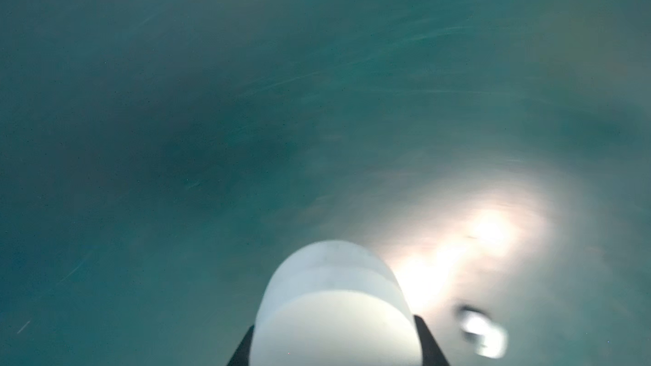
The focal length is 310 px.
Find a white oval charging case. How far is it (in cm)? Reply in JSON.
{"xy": [332, 284], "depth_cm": 7.2}
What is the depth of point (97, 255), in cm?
17.8
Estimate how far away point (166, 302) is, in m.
0.183
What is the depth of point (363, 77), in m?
0.185
